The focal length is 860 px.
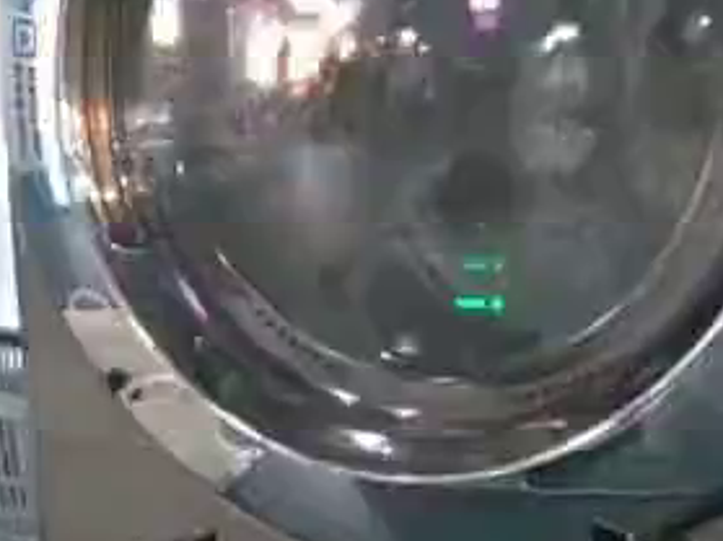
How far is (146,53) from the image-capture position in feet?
1.836

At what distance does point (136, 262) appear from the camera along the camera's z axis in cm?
54.9

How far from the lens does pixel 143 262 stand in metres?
0.552

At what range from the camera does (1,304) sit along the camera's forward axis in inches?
69.98

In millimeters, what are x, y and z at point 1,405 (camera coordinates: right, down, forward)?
(-418, 156, 987)

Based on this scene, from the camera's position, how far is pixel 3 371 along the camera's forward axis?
4.161ft

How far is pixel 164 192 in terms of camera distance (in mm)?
568

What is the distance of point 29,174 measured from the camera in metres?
0.552

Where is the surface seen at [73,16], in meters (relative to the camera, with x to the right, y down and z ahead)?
(-0.172, -0.151, 0.527)

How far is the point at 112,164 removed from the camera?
555 millimetres

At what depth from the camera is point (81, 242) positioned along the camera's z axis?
21.40 inches

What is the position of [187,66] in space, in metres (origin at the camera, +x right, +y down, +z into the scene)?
(-0.111, -0.130, 0.563)
